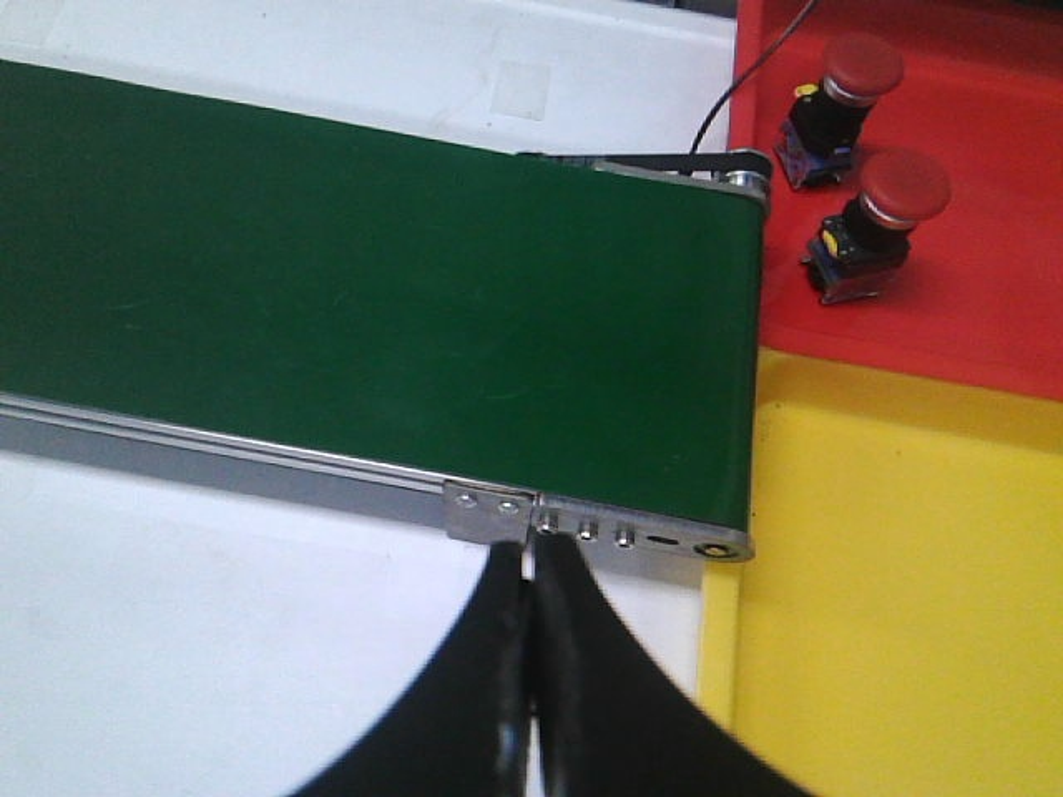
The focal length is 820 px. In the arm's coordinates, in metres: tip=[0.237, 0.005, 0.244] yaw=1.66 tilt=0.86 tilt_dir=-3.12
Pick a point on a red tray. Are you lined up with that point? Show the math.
Red tray: pixel (969, 314)
Going straight down, the gripper lands at: (503, 746)
Offset right in the image ≈ 0.235 m
Offset up in the image ≈ 0.197 m
Image right, in the arm's axes = (cos(yaw), sin(yaw)) = (cos(1.66), sin(1.66)) = (-0.089, 0.996)
Image up, in the arm's axes = (-sin(yaw), cos(yaw)) = (-0.996, -0.089)
Move = offset right × image right + offset up × image up = 0.235 × (-0.089, 0.996) + 0.197 × (-0.996, -0.089) = (-0.217, 0.217) m
Goal = tip + move = (0.237, 0.005) + (-0.217, 0.217) = (0.020, 0.222) m
Distance to move = √((-0.217)² + 0.217²) = 0.307 m
Lined up (within 0.02 m)? 0.307 ≥ 0.02, so no
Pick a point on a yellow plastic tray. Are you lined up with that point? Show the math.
Yellow plastic tray: pixel (884, 651)
Going straight down, the gripper lands at: (503, 746)
Offset right in the image ≈ 0.158 m
Offset up in the image ≈ 0.034 m
Image right, in the arm's axes = (cos(yaw), sin(yaw)) = (cos(1.66), sin(1.66)) = (-0.089, 0.996)
Image up, in the arm's axes = (-sin(yaw), cos(yaw)) = (-0.996, -0.089)
Move = offset right × image right + offset up × image up = 0.158 × (-0.089, 0.996) + 0.034 × (-0.996, -0.089) = (-0.048, 0.154) m
Goal = tip + move = (0.237, 0.005) + (-0.048, 0.154) = (0.189, 0.159) m
Distance to move = √((-0.048)² + 0.154²) = 0.161 m
Lined up (within 0.02 m)? 0.161 ≥ 0.02, so no
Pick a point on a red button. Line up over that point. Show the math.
Red button: pixel (861, 62)
Going straight down, the gripper lands at: (503, 746)
Offset right in the image ≈ 0.166 m
Offset up in the image ≈ 0.285 m
Image right, in the arm's axes = (cos(yaw), sin(yaw)) = (cos(1.66), sin(1.66)) = (-0.089, 0.996)
Image up, in the arm's axes = (-sin(yaw), cos(yaw)) = (-0.996, -0.089)
Move = offset right × image right + offset up × image up = 0.166 × (-0.089, 0.996) + 0.285 × (-0.996, -0.089) = (-0.299, 0.140) m
Goal = tip + move = (0.237, 0.005) + (-0.299, 0.140) = (-0.062, 0.145) m
Distance to move = √((-0.299)² + 0.140²) = 0.330 m
Lined up before moving (within 0.02 m)? 0.330 ≥ 0.02, so no
